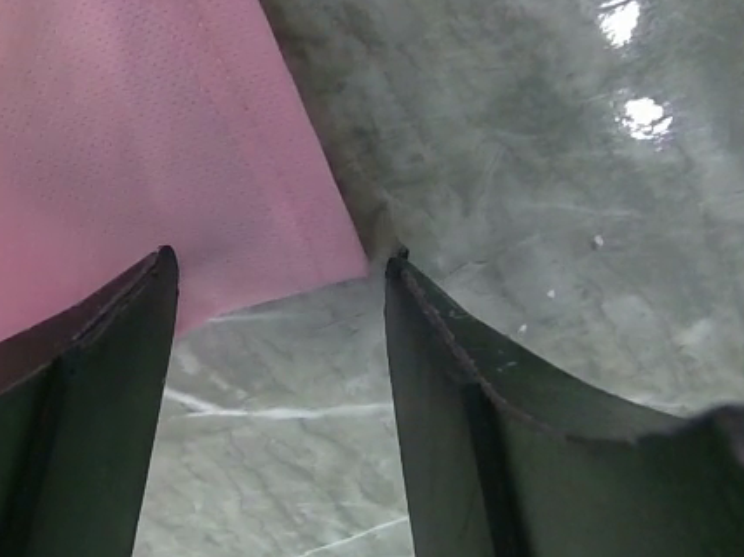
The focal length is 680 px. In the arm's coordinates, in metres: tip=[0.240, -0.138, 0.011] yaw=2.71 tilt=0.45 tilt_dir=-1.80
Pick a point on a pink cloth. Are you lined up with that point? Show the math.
Pink cloth: pixel (21, 82)
Going straight down, the gripper lands at: (281, 270)
Error right in the picture ≈ -0.049 m
Error up in the picture ≈ 0.042 m
Picture right, in the arm's axes = (cos(yaw), sin(yaw)) = (cos(2.71), sin(2.71)) = (-0.908, 0.418)
Picture up, in the arm's axes = (-sin(yaw), cos(yaw)) = (-0.418, -0.908)
Move = error right · picture right + error up · picture up = -0.049 · (-0.908, 0.418) + 0.042 · (-0.418, -0.908) = (0.027, -0.059) m
Goal = tip + move = (0.240, -0.138) + (0.027, -0.059) = (0.267, -0.197) m
Length of the move = √(0.027² + (-0.059)²) = 0.065 m
Lined up (within 0.02 m)? 0.065 ≥ 0.02, so no
